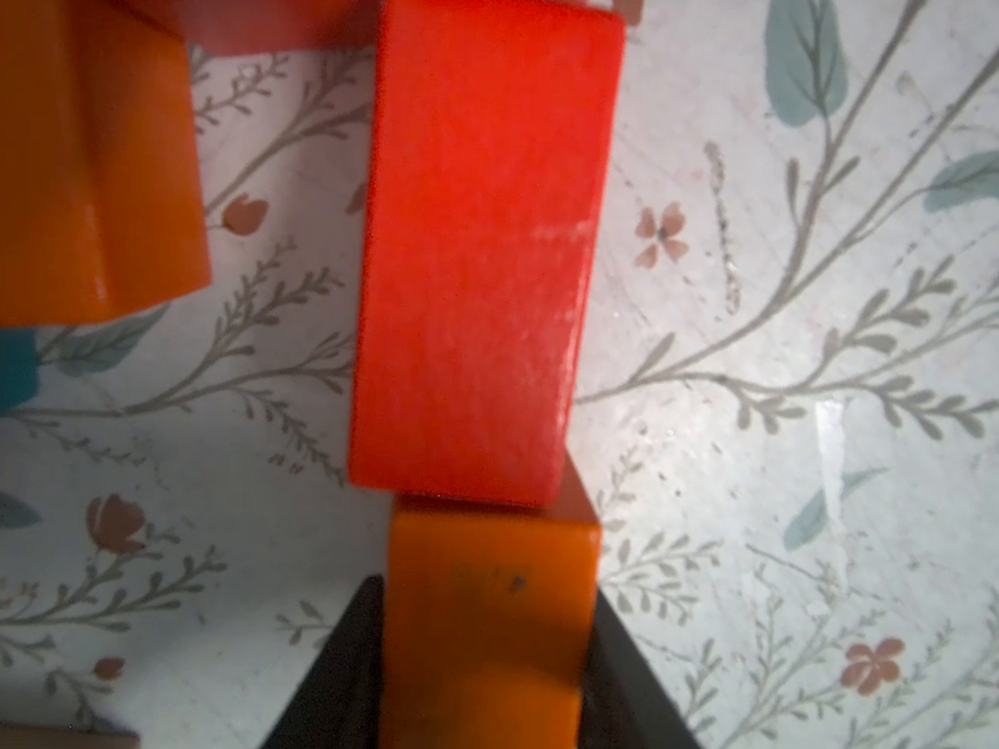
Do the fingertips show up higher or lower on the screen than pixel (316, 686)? Higher
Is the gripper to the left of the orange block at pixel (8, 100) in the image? No
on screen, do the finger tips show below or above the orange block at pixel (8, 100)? Below
